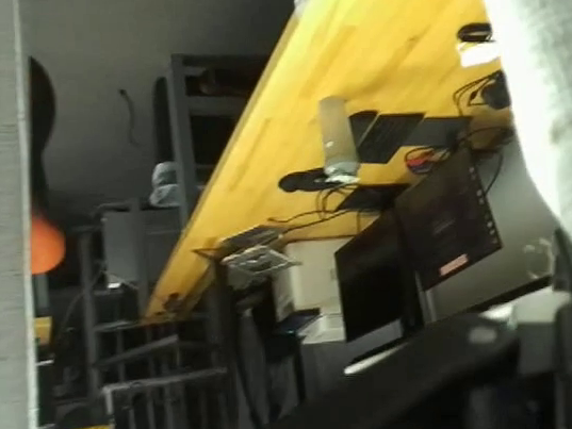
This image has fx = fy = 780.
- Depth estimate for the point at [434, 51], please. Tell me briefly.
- Around 1.80 m.
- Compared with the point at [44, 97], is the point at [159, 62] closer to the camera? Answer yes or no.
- No.
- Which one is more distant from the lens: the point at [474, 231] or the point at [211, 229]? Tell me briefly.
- The point at [211, 229], by depth.
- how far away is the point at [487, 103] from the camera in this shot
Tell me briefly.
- Estimated at 2.07 m.
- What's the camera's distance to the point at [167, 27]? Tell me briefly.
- Looks like 3.08 m.
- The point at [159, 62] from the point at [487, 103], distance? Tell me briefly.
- roughly 1.67 m
